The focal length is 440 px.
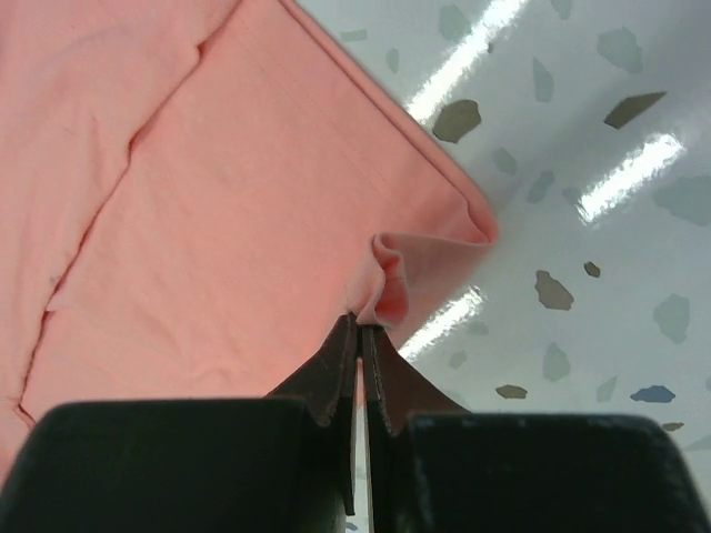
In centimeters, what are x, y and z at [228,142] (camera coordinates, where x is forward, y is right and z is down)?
(20.3, -6.3, -6.1)

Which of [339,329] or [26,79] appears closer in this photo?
[339,329]

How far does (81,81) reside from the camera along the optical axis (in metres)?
0.217

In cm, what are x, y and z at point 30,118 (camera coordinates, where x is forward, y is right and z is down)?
(23.8, -18.4, -8.6)

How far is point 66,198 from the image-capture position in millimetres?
253

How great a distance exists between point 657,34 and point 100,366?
36.1 centimetres

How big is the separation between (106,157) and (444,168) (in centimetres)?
18.0

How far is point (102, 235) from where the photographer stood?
10.10 inches

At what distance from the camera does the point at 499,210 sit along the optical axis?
175 millimetres

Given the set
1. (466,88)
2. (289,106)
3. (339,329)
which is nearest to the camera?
(339,329)

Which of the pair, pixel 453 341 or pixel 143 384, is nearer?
pixel 453 341

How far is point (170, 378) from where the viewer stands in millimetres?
289

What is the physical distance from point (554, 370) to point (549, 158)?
94 mm

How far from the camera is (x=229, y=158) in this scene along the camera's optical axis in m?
0.206

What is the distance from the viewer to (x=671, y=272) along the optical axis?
6.40 inches

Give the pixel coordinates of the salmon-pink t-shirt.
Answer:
(222, 189)

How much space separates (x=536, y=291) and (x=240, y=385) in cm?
18.2

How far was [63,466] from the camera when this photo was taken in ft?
0.100
